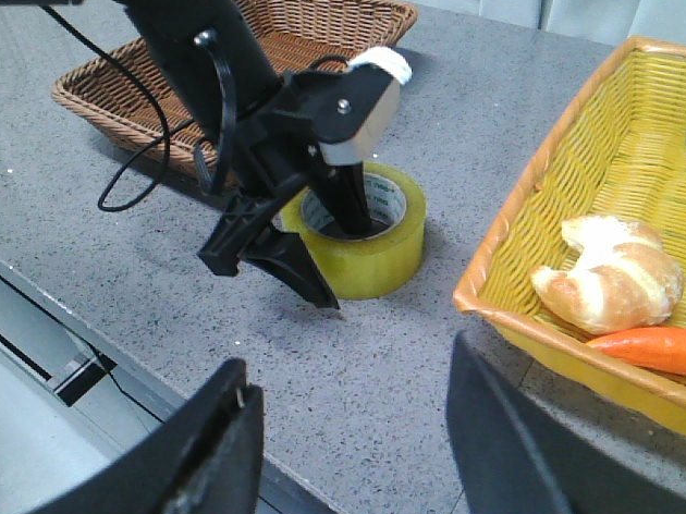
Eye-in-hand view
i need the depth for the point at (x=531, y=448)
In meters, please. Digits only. 0.076
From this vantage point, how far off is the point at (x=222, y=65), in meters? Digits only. 0.279
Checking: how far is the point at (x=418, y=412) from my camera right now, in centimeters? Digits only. 33.9
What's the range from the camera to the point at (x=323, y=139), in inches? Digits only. 10.8
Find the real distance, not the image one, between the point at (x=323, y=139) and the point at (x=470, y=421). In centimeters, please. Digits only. 20.1
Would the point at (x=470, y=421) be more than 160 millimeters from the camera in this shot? No.
